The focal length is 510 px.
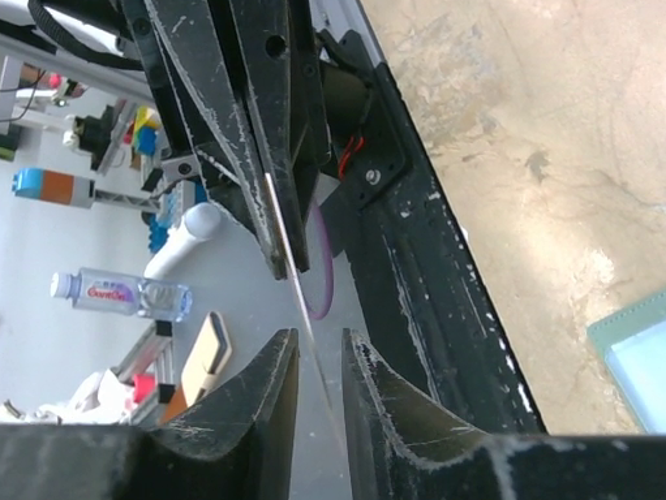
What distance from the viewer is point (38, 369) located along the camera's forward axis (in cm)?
226.5

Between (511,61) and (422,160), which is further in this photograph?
(422,160)

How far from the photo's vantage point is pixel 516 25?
38.0 centimetres

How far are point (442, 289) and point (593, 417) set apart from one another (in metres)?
0.135

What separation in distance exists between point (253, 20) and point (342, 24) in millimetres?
419

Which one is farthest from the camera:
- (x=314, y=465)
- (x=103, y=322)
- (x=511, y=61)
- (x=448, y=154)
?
(x=103, y=322)

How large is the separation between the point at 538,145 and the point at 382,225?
0.475 feet

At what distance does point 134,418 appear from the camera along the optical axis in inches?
30.96

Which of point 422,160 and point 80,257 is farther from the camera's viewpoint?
point 80,257

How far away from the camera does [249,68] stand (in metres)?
0.184

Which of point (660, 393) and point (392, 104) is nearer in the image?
point (660, 393)

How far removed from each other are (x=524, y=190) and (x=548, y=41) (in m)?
0.105

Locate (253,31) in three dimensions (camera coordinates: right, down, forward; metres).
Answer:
(-0.028, -0.077, 0.184)

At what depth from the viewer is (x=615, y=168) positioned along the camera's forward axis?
0.984 ft

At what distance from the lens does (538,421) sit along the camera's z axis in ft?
0.993

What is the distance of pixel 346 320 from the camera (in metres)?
0.456

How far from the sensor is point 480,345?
344mm

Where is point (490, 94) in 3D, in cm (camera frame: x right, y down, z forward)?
(11.6, -11.5, 38.7)

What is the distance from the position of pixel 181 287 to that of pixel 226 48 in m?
0.614

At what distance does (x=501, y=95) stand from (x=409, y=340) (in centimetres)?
19.2

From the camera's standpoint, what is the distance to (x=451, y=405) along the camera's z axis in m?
0.350

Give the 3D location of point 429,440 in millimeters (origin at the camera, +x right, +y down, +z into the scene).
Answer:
(13, 27, 70)

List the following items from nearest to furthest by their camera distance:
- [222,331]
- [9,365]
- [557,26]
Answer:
[557,26], [222,331], [9,365]
